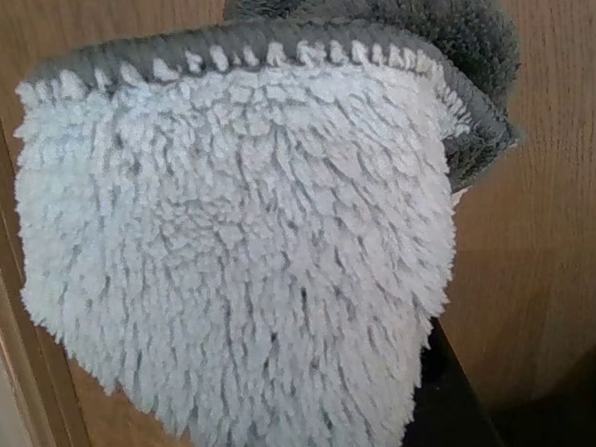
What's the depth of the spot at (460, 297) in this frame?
49.6 centimeters
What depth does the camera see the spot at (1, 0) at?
41.3 centimeters
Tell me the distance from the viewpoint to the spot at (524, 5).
41.5 centimeters
